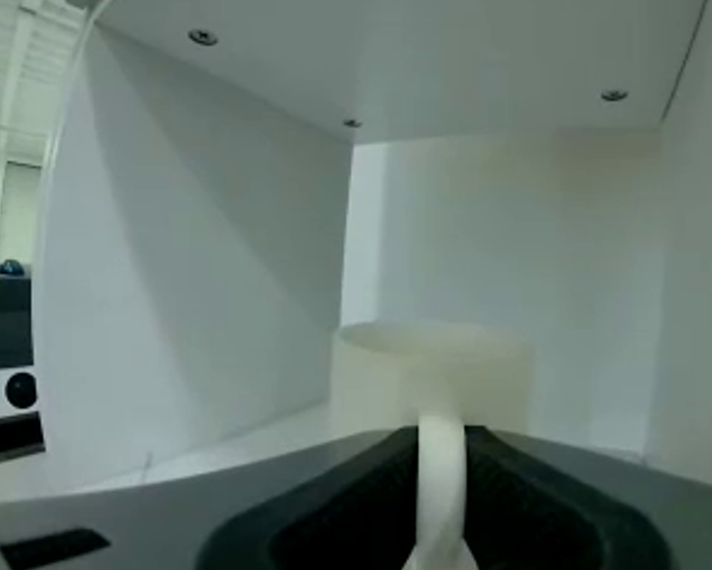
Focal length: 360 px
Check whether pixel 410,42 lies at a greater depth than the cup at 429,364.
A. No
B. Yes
B
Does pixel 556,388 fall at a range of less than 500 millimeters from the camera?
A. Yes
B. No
A
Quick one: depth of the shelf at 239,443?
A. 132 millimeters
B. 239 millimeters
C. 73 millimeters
B
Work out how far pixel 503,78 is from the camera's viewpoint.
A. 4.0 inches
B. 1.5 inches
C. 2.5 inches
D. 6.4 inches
D
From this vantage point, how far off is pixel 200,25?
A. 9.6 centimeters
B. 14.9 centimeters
B
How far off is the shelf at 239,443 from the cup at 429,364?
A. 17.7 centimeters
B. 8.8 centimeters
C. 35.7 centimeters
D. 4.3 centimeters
A
